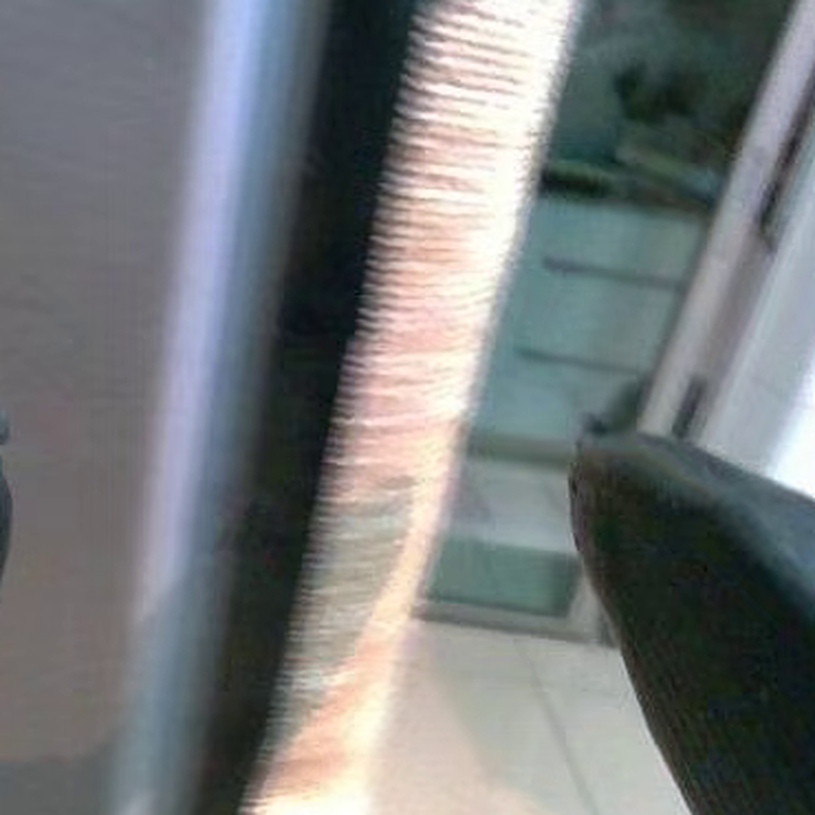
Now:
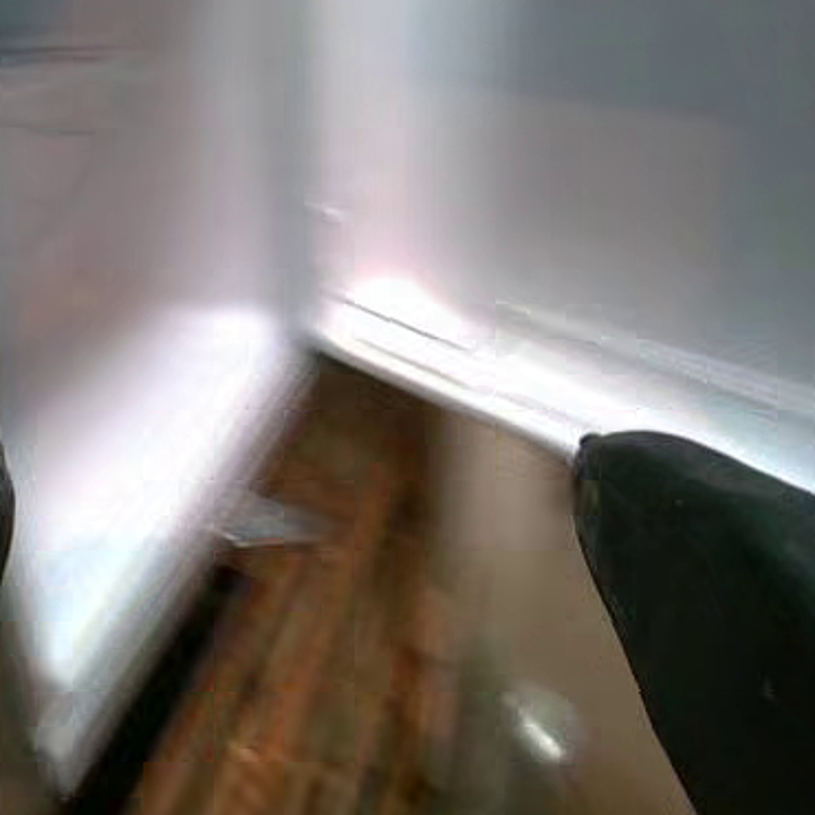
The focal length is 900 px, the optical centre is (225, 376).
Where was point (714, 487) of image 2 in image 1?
on the gripper
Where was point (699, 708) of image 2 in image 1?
on the gripper
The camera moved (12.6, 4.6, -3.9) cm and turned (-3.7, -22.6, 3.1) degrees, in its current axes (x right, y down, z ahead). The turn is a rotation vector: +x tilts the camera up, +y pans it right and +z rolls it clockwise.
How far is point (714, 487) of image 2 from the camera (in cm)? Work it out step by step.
In image 1: it moves with the camera, so can't triangulate
Depth ~ 7.8 cm
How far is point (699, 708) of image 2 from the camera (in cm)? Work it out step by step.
In image 1: it moves with the camera, so can't triangulate
Depth ~ 7.7 cm
